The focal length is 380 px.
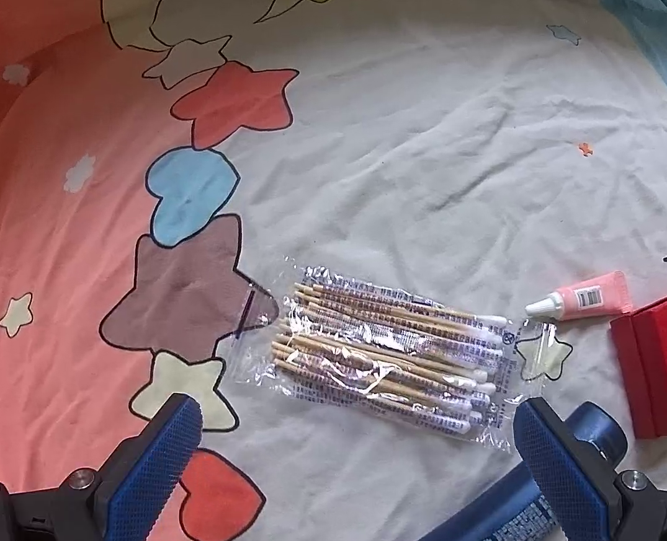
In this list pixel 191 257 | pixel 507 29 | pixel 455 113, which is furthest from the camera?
pixel 507 29

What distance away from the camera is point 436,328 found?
0.162 meters

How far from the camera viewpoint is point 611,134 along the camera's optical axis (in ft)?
0.688

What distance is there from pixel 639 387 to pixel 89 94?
0.416 m

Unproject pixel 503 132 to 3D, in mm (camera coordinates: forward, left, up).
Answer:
(208, -103, 86)

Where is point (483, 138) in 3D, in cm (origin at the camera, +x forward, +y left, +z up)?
(20.6, -8.8, 8.0)

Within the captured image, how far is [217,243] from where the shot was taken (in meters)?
0.192

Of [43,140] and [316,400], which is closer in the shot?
[316,400]

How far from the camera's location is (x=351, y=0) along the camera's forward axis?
25.3 centimetres

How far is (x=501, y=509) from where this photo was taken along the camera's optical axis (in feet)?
0.412

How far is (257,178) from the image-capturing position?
0.203m

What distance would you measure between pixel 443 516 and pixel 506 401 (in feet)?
0.208

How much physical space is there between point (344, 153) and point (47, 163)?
8.54 inches

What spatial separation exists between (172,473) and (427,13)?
32.4cm

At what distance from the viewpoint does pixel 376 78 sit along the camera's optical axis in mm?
224

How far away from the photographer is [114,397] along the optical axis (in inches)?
6.66

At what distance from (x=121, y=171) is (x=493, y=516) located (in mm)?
273

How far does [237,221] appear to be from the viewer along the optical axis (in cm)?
19.6

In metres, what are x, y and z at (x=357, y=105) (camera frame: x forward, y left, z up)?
(0.217, -0.013, 0.100)

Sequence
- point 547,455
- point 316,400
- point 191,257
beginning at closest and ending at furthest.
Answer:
point 547,455
point 316,400
point 191,257

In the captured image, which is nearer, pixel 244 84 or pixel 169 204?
pixel 169 204

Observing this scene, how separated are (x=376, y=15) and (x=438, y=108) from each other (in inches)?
4.23

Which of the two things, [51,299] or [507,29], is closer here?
[51,299]
